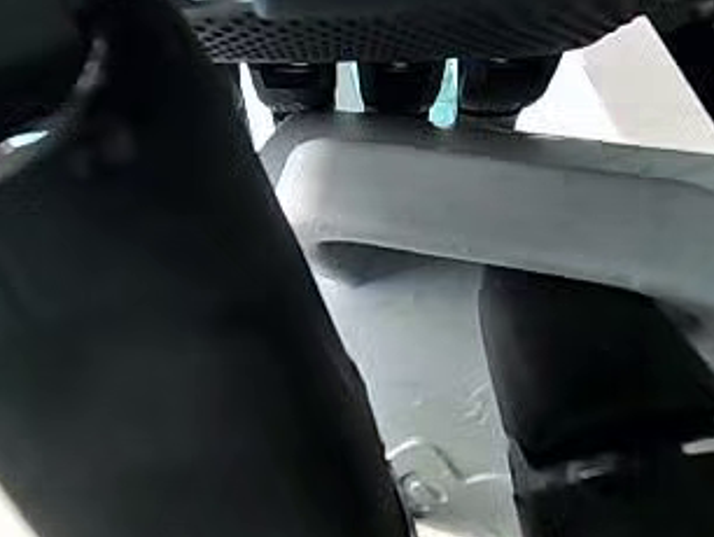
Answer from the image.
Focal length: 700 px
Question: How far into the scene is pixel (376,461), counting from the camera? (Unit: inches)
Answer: 2.8 inches

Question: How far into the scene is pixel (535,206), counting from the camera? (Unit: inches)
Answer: 3.2 inches

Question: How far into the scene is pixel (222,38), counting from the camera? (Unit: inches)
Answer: 2.9 inches

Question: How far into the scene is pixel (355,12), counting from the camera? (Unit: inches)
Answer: 2.6 inches

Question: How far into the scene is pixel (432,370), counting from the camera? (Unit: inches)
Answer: 3.7 inches

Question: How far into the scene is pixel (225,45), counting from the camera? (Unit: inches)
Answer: 3.0 inches

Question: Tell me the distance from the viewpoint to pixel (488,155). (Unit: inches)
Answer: 3.4 inches

